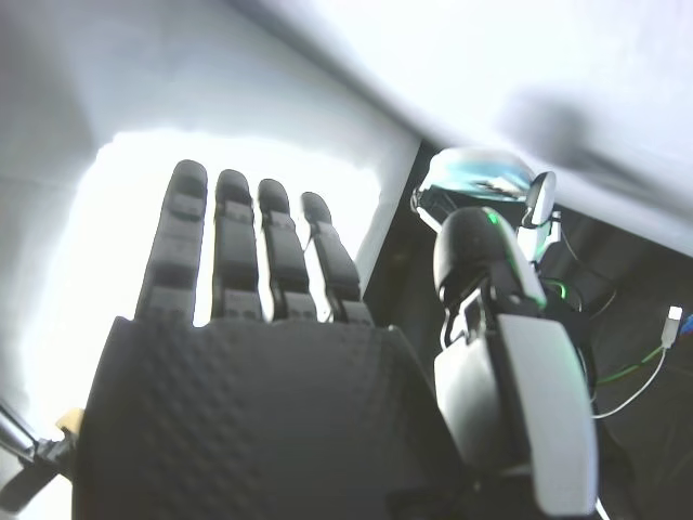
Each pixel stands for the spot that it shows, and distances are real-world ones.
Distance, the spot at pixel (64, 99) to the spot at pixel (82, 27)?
5.7 centimeters.

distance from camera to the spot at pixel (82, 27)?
27.3 centimeters.

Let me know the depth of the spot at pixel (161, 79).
32.8 centimeters.

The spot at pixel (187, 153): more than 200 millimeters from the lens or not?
Yes.

